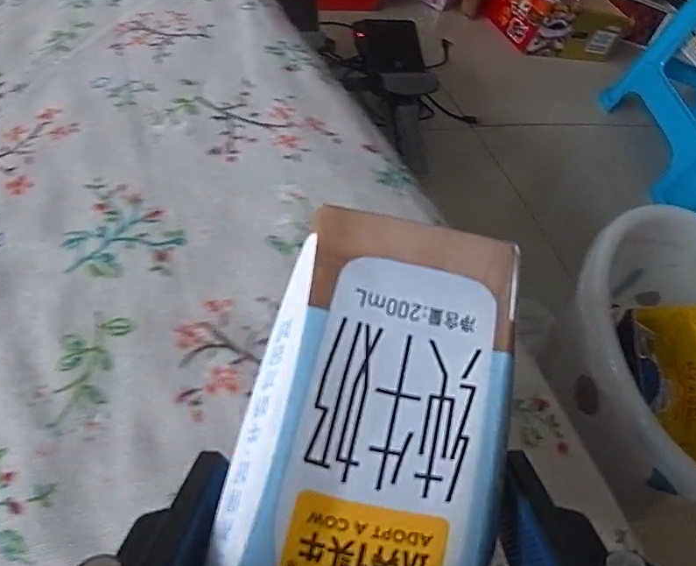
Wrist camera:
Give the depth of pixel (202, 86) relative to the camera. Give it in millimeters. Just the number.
246
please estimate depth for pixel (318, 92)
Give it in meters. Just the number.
0.261
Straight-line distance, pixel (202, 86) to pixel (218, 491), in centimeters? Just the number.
20.9
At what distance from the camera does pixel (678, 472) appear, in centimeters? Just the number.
20.4
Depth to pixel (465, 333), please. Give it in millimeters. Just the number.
104
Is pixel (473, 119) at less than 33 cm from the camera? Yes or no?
No
